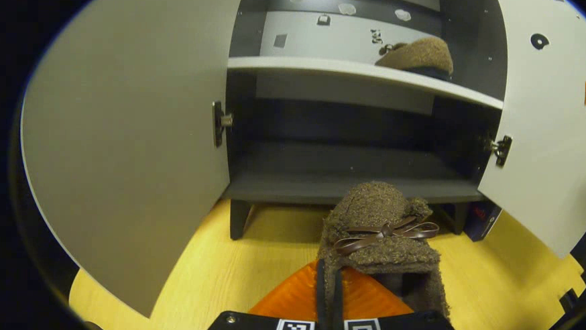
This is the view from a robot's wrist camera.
The depth at the shelf at 361,74 is 0.245 metres.
From the viewpoint, the spot at pixel 328,12 is farther than the spot at pixel 366,300 by approximately 0.337 metres.
The camera is separated from the spot at pixel 436,158 by 0.445 metres.
distance from the spot at pixel 280,50 to the shelf at 361,74 is roughly 0.327 metres
